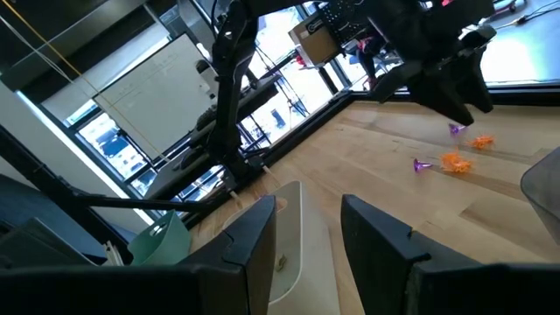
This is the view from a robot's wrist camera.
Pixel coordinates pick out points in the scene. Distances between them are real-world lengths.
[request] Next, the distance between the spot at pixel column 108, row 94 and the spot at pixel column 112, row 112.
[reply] 21cm.
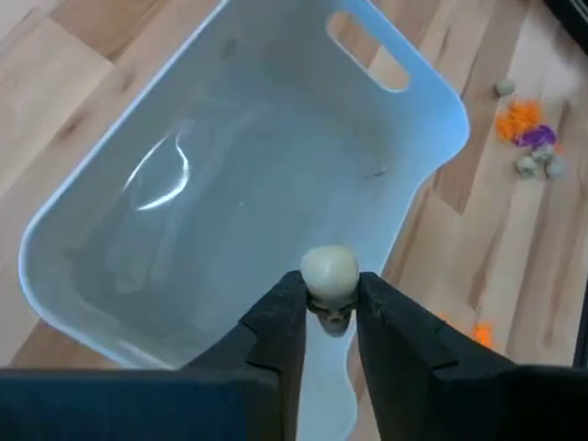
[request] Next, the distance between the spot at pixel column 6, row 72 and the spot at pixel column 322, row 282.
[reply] 19cm.
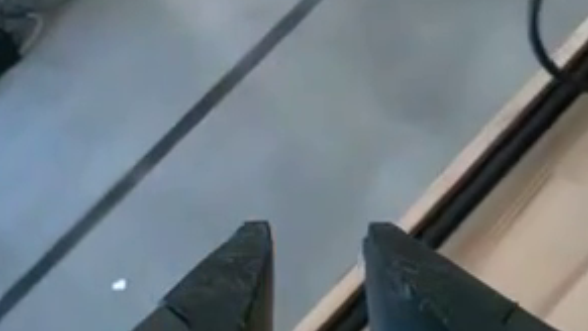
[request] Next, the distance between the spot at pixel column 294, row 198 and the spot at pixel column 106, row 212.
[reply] 63cm.
